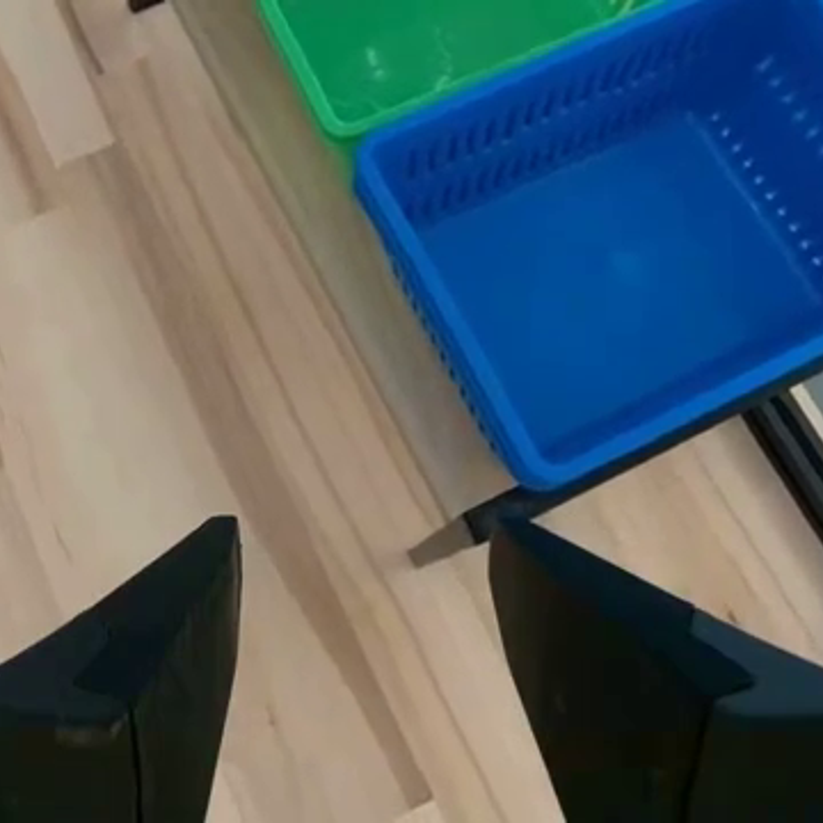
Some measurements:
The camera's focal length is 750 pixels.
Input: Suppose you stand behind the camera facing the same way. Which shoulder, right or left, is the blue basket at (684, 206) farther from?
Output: Left
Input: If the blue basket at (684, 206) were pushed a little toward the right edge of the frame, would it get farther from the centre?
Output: Yes
